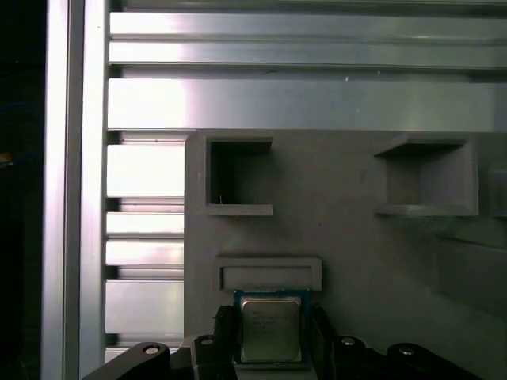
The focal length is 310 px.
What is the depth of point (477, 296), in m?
0.15
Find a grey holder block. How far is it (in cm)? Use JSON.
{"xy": [432, 178], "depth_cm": 16.6}
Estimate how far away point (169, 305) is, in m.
0.18
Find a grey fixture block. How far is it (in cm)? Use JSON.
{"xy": [254, 272], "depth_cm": 16.9}
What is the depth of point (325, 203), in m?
0.18
